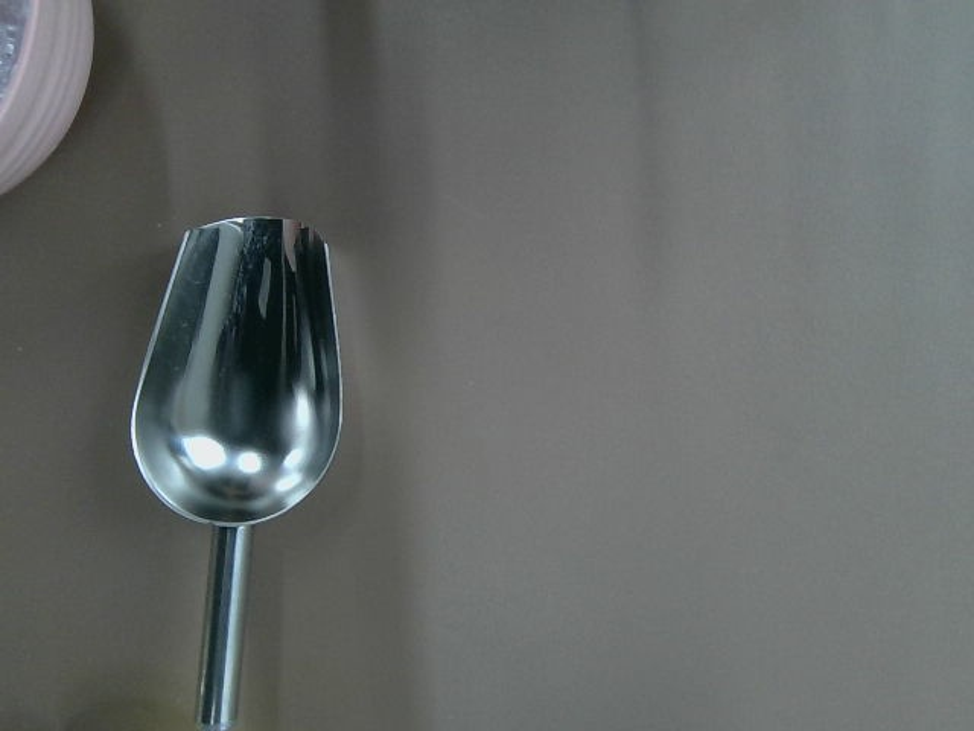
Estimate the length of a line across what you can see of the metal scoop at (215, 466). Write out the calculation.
True size: about 8.5 cm
Edges: (134, 446), (310, 490)
Size in pixels = sqrt((310 - 134)^2 + (490 - 446)^2) = 181 px
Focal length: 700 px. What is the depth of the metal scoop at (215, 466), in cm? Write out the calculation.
Depth = focal length * true size / size in pixels = 700 * 8.5 / 181 = 32.9 cm
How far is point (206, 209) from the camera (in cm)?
35.9
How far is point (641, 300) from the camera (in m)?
0.36
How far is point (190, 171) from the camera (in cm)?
35.7
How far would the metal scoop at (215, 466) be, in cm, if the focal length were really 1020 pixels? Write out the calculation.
Depth = focal length * true size / size in pixels = 1020 * 8.5 / 181 = 47.9 cm
